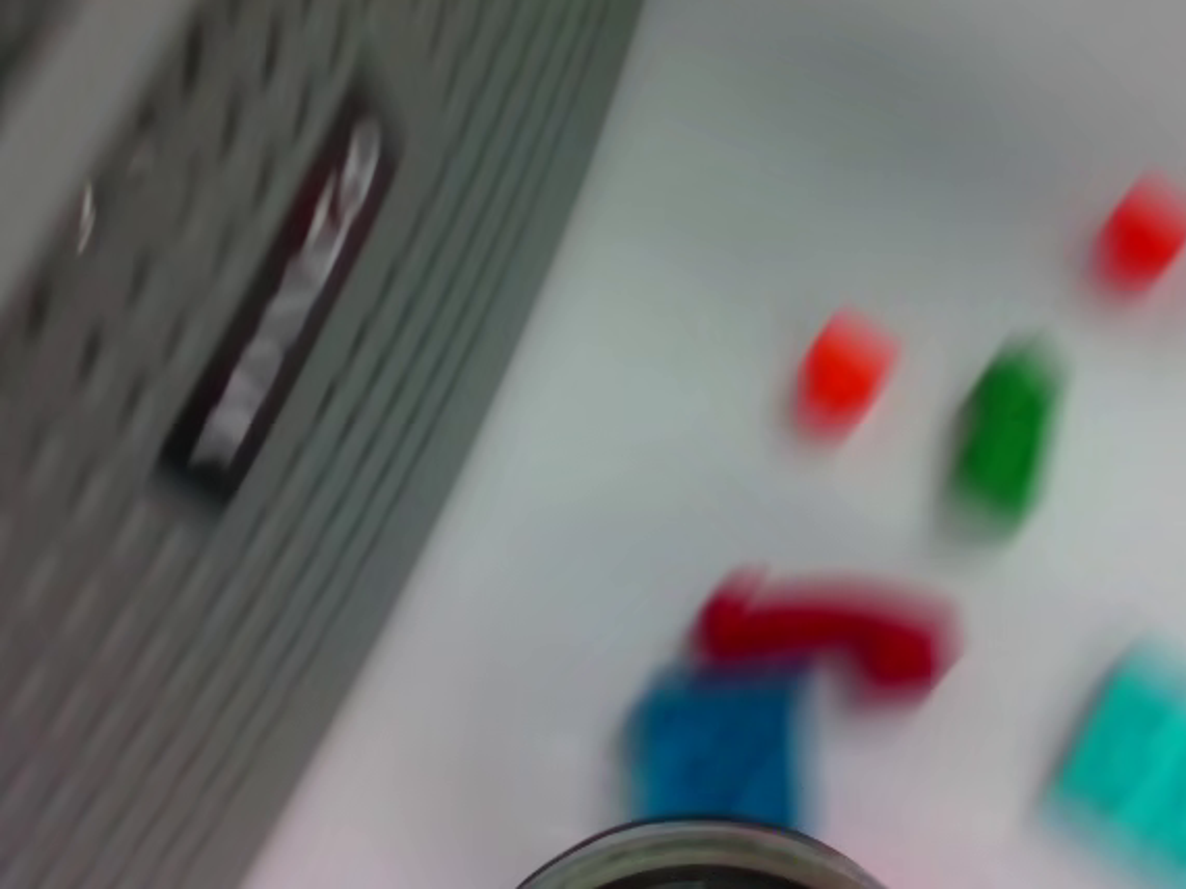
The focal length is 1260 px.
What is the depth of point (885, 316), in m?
0.288
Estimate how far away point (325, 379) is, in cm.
19.5
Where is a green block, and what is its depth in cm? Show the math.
Location: (1008, 416)
Edge pixels: (963, 419), (1049, 437)
Size in the image = √((1049 − 963)² + (437 − 419)²) = 88 px
Actual size ≈ 1.8 cm
Depth = focal length × actual size / size in the image = 1260 × 1.8 / 88 = 25.8 cm
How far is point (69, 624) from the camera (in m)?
0.157
